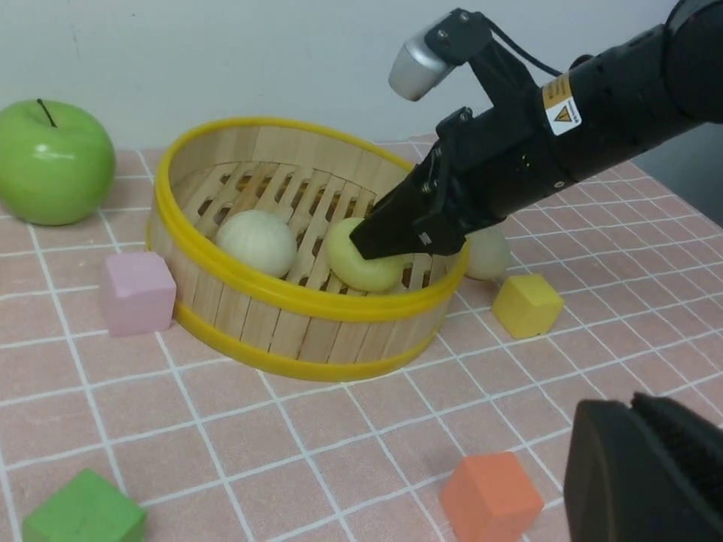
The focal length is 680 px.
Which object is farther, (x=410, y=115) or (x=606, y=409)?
(x=410, y=115)

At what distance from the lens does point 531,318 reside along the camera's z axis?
20.16 inches

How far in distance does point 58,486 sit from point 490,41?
30.8cm

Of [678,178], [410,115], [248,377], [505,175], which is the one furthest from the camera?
[678,178]

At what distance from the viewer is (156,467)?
0.345 meters

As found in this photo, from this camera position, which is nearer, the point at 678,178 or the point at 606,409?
the point at 606,409

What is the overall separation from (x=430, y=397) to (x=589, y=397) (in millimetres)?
130

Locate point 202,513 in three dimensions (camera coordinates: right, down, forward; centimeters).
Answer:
(-7.8, 11.9, 33.4)

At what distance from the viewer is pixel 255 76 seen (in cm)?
58.5

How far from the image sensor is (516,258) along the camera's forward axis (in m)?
0.618

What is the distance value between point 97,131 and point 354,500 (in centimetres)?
28.6

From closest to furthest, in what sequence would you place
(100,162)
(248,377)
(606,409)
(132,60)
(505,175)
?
(606,409) < (505,175) < (248,377) < (100,162) < (132,60)

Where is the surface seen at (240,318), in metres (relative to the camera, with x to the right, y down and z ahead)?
(-0.071, 0.028, 0.402)

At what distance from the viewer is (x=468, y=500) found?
1.171 ft

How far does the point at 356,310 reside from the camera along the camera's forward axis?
0.396 meters

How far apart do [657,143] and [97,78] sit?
1.287 ft

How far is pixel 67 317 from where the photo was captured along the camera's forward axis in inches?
15.92

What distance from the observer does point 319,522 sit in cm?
34.9

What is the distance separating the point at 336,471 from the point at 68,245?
233 millimetres

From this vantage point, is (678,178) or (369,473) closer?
(369,473)

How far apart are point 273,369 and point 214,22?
0.284m

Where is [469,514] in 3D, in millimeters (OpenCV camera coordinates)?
(57, 128, 357)

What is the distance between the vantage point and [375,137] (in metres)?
0.716
